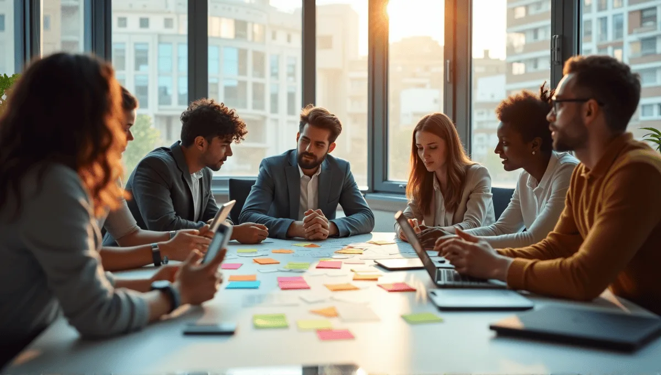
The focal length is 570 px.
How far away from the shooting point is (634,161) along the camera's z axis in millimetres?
1479

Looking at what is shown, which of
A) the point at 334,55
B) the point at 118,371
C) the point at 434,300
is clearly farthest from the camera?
the point at 334,55

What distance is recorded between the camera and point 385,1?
4688 millimetres

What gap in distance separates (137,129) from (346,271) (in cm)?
335

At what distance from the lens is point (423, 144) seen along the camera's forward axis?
3094 millimetres

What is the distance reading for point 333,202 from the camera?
11.3 feet

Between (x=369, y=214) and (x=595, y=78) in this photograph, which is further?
(x=369, y=214)

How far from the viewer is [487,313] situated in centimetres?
139

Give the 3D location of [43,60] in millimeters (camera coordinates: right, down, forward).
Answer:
(-614, -271, 1212)

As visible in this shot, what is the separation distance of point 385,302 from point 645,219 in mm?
694

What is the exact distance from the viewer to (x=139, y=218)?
10.1 ft

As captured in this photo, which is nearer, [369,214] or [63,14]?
[369,214]

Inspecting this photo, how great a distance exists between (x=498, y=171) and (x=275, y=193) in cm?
171

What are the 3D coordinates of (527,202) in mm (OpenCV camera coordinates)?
(933, 69, 2688)

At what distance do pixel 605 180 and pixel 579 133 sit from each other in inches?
7.3

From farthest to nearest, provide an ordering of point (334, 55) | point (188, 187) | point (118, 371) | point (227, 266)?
point (334, 55)
point (188, 187)
point (227, 266)
point (118, 371)

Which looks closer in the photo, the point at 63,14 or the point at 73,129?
the point at 73,129

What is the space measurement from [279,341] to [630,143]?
1.13 meters

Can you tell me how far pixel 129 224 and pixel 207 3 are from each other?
285 cm

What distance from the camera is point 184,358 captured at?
1.08m

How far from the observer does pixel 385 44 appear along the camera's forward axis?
4727mm

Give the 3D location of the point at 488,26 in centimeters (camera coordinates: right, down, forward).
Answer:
(113, -115, 405)

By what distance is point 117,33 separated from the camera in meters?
4.66
